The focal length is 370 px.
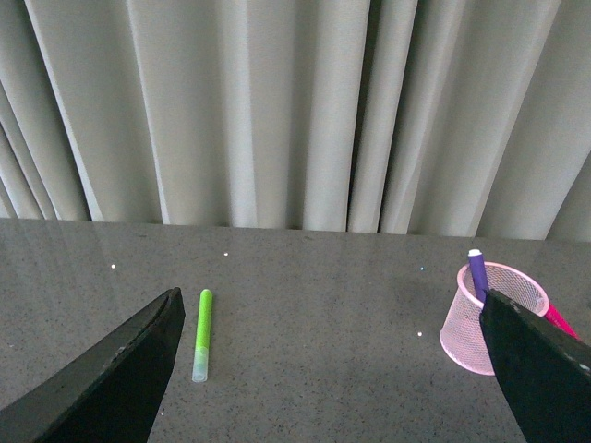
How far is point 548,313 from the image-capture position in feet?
1.600

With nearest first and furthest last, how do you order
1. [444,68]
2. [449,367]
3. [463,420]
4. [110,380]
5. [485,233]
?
[110,380] → [463,420] → [449,367] → [444,68] → [485,233]

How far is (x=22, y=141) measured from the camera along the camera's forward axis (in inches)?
22.34

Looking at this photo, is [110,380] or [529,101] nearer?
[110,380]

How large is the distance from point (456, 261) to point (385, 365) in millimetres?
268

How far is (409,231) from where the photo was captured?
70.2 centimetres

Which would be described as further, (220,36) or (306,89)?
(306,89)

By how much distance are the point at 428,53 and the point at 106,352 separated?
0.545 meters

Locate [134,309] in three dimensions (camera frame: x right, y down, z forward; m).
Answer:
(-0.209, 0.108, 0.476)

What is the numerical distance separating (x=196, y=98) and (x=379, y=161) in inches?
11.95

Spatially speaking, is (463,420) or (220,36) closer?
(463,420)

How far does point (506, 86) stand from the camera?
1.724 feet

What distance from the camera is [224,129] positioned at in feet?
1.954

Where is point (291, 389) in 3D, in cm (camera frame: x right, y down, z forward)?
(-0.4, 17.2, 38.8)

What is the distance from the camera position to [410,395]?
390mm

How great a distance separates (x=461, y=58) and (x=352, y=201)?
0.273 m

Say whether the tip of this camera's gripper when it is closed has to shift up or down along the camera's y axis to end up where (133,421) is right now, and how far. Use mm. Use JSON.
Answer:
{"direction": "down", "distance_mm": 19}

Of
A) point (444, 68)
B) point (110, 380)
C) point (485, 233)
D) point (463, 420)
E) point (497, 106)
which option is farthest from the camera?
point (485, 233)

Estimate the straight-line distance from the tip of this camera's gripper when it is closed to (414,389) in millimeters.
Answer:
353

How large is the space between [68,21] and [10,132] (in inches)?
7.88

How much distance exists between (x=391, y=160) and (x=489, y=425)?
39.6cm

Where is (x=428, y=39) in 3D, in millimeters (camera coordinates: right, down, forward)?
(178, -252, 492)

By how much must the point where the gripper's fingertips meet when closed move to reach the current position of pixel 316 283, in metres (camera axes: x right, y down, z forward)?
(0.022, 0.062, 0.437)

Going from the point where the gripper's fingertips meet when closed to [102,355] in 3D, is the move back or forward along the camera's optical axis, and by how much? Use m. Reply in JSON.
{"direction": "back", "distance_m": 0.030}

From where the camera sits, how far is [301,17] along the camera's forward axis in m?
0.499

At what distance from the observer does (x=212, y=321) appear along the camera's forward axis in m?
0.464

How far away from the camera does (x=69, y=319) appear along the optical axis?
1.494ft
